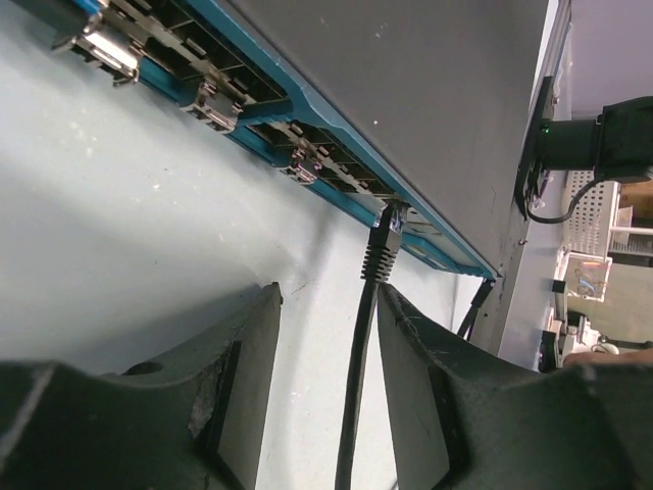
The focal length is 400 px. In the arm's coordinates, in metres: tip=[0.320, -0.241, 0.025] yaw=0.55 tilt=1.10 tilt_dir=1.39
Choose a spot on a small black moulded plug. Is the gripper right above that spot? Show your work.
Small black moulded plug: at (380, 251)
Where the gripper would land: (285, 287)
Error right in the image ≈ 0.026 m
Error up in the image ≈ 0.014 m
Image right, in the arm's axes = (cos(yaw), sin(yaw)) = (cos(0.55), sin(0.55)) = (0.853, 0.523)
Image up, in the arm's axes = (-sin(yaw), cos(yaw)) = (-0.523, 0.853)
Move = error right · image right + error up · image up = 0.026 · (0.853, 0.523) + 0.014 · (-0.523, 0.853) = (0.015, 0.026) m
Target = tip + move = (0.320, -0.241) + (0.015, 0.026) = (0.335, -0.215) m
Distance to move = √(0.015² + 0.026²) = 0.030 m
Lined up (within 0.02 m)? 0.030 ≥ 0.02, so no
